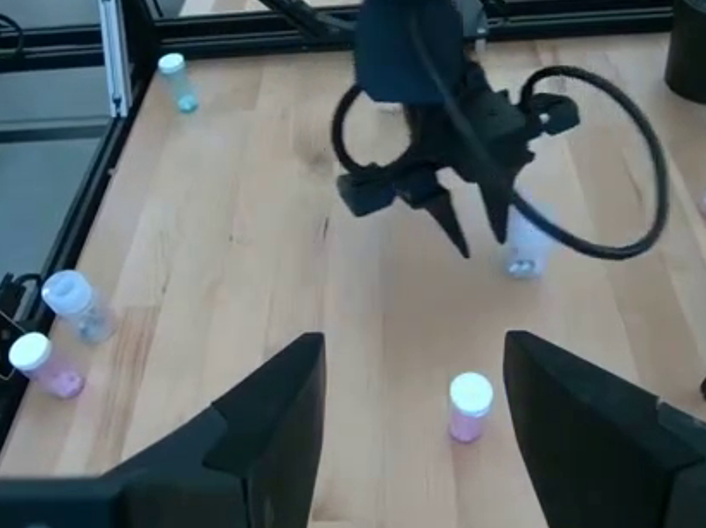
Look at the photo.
Q1. Which side of the pink bottle at (35, 358) is the white cap at (472, 387) on, right or left?
A1. right

Q2. Turning the picture a quarter turn counterclockwise, is the pink bottle at (35, 358) then above or below the white cap at (472, 387)?
A2. below

